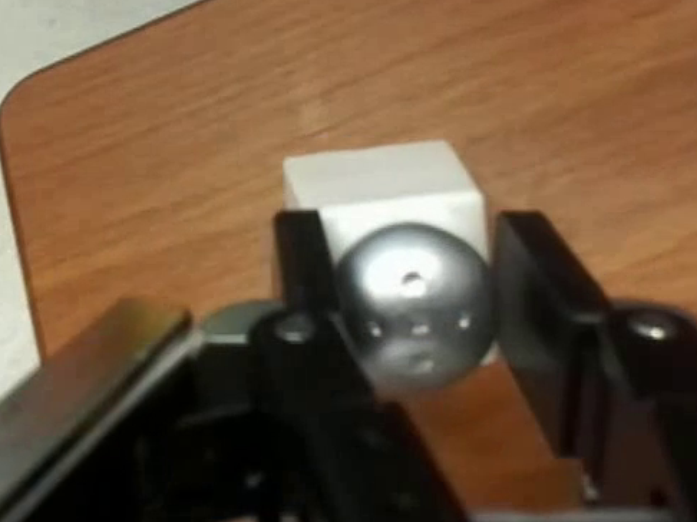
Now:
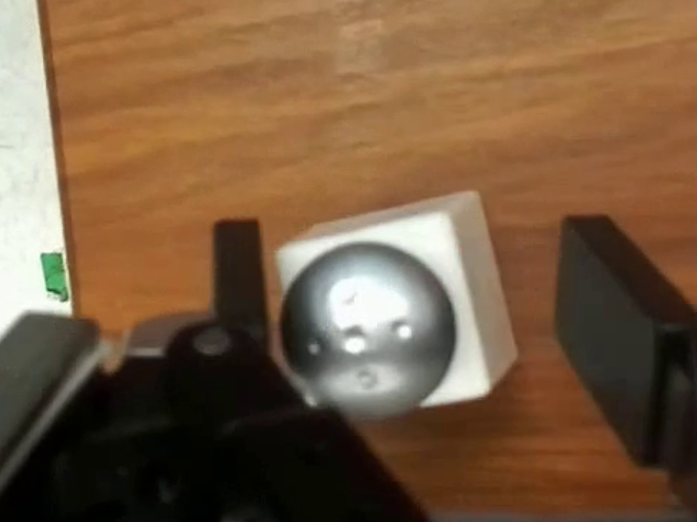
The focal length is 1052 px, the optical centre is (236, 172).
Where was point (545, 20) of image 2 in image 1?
hidden
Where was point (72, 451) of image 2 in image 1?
on the gripper
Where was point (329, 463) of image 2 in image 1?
on the gripper
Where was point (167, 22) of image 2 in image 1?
hidden
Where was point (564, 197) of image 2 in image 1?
hidden
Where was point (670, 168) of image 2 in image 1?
hidden
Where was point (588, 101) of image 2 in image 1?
hidden
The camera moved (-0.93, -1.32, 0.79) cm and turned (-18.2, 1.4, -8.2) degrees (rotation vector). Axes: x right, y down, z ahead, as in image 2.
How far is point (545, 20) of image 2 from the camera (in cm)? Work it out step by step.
In image 1: hidden, so can't triangulate
Depth by eye: about 21.8 cm
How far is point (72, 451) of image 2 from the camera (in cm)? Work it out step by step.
In image 1: it moves with the camera, so can't triangulate
Depth by eye: about 11.1 cm
